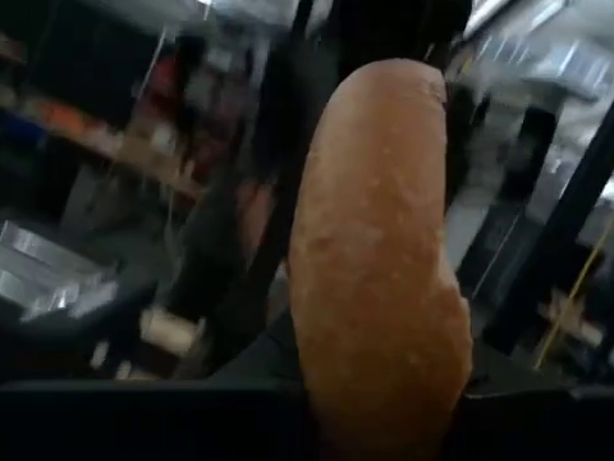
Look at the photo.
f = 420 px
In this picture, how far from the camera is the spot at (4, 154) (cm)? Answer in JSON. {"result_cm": 266.7}
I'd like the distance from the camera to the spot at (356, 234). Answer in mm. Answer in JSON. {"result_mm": 64}
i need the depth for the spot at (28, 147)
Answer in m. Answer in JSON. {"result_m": 2.881}
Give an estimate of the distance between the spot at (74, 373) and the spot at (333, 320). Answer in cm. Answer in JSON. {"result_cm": 42.9}
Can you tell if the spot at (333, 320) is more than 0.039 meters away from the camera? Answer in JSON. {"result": true}
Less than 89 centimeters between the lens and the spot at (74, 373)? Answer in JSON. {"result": true}
